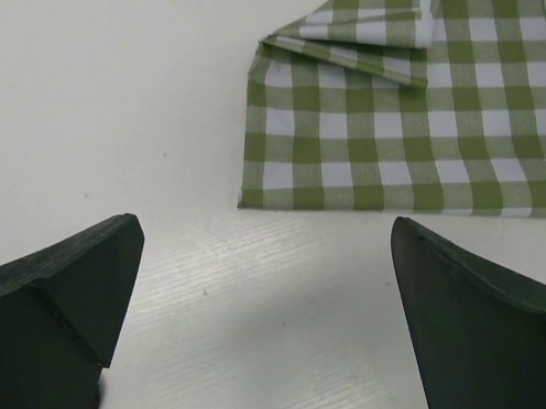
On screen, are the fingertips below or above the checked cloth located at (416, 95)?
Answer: Below.
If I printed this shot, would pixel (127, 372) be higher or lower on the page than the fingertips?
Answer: Lower.
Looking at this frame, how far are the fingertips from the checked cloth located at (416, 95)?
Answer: Approximately 29.4 cm.
